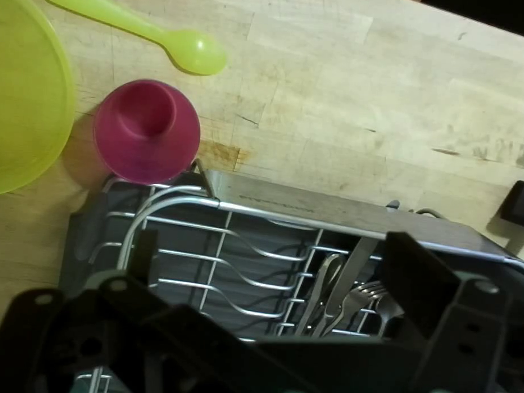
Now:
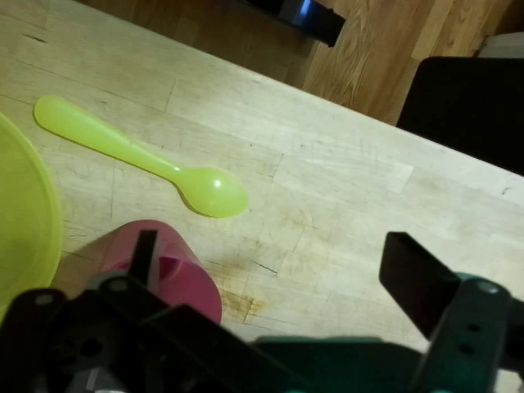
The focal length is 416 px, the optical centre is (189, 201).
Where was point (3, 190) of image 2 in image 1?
[24, 60]
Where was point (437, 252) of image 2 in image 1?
[401, 99]
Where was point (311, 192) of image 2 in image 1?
[282, 48]
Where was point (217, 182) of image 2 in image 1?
[199, 43]
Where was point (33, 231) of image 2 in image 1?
[52, 95]
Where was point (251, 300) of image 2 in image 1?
[238, 150]
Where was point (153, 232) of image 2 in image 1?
on the gripper
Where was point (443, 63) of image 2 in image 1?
out of view
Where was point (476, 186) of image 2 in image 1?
[433, 33]
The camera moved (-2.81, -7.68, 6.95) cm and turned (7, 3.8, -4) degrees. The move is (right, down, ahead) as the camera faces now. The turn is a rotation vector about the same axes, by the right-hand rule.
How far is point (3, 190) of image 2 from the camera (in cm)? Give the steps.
Match in image 1: (24, 60)
Lens distortion: small
Without the rotation = (24, 60) rotated by (-7, -3.8, 4) degrees = (6, 100)
Shift in y = 100 - 190 = -90 px
Pixels from centre = 100 - 201 = -101 px
Depth = (focal length * move down - pixels from centre * move ahead) / shift = (416 * (-7.68) - (-101) * 6.95) / (-90) = (-3194.88 - (-701.95)) / (-90) = -2492.93 / (-90) = 27.7 cm
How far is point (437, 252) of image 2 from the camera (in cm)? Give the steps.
Match in image 1: (401, 99)
Lens distortion: small
Without the rotation = (401, 99) rotated by (-7, -3.8, 4) degrees = (368, 167)
Shift in y = 167 - 252 = -85 px
Pixels from centre = 167 - 201 = -34 px
Depth = (focal length * move down - pixels from centre * move ahead) / shift = (416 * (-7.68) - (-34) * 6.95) / (-85) = (-3194.88 - (-236.3)) / (-85) = -2958.58 / (-85) = 34.8 cm
